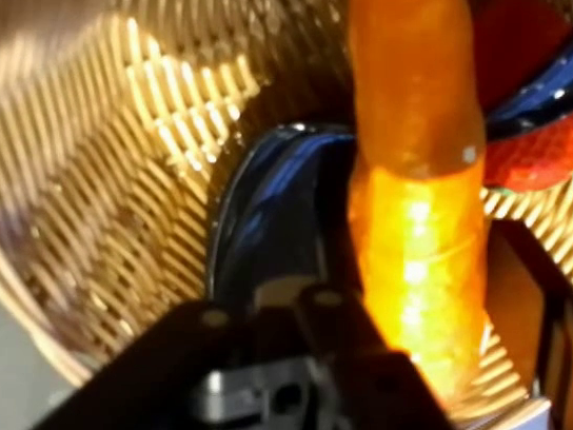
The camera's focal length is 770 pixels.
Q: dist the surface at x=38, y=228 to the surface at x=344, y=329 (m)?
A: The distance separating the surface at x=38, y=228 and the surface at x=344, y=329 is roughly 0.071m.
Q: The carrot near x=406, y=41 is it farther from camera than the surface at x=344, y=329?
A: Yes.
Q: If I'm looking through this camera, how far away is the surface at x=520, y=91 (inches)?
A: Seen from the camera, the surface at x=520, y=91 lies at a depth of 6.1in.
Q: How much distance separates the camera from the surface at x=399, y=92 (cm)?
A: The surface at x=399, y=92 sits 14.7cm from the camera.
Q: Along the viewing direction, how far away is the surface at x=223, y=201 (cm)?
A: From the viewpoint of this photo, the surface at x=223, y=201 is 19.6cm away.
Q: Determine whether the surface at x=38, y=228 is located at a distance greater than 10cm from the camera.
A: Yes.
